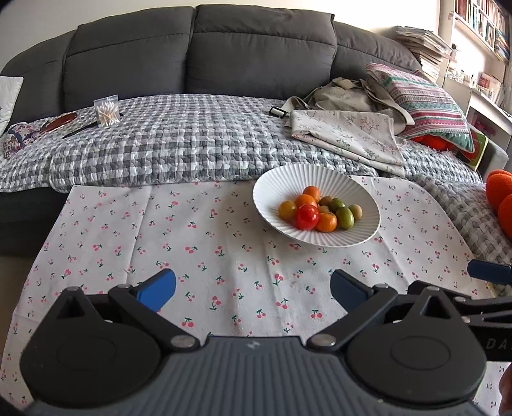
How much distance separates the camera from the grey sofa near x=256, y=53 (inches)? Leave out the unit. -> 29.7
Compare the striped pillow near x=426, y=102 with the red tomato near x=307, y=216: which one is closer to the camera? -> red tomato
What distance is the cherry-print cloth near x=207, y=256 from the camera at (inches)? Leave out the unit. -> 12.8
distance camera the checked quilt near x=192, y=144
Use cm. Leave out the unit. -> 45.4
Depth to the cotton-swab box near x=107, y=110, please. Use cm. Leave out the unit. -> 50.3
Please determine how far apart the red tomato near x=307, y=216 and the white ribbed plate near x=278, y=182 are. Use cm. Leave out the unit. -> 11.5
